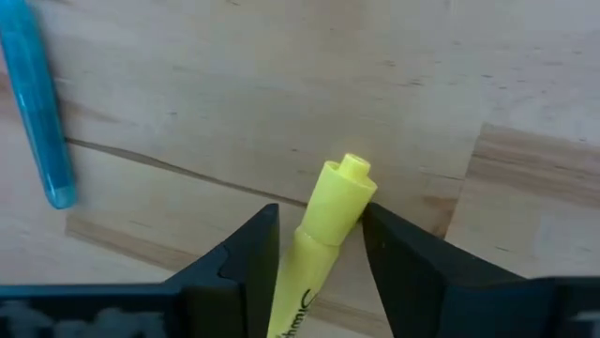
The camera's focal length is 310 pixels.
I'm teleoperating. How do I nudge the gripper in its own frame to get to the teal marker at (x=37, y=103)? 11.4 cm to the left; 3.7 cm up; 2.6 cm forward
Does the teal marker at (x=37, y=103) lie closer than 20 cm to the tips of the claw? yes
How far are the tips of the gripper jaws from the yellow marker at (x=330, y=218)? 0.9 cm
